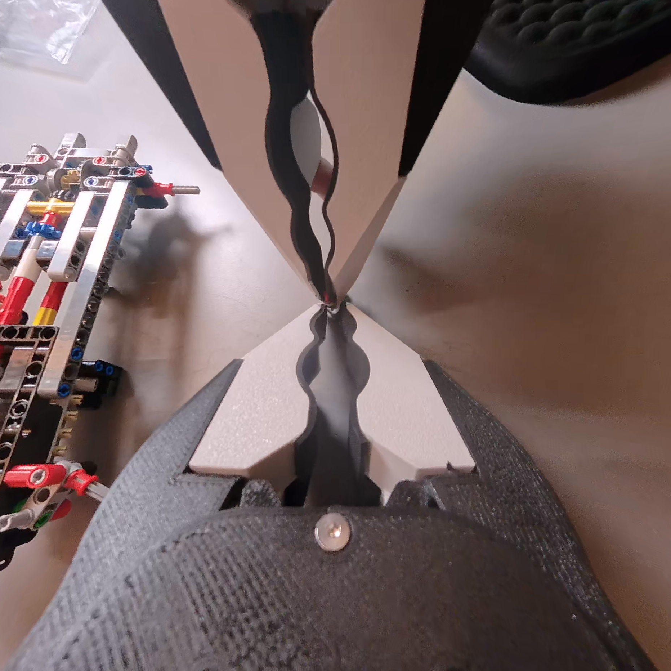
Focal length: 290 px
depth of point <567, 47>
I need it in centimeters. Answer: 15.6cm
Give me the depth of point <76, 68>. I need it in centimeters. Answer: 26.6cm
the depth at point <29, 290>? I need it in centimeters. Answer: 13.8cm
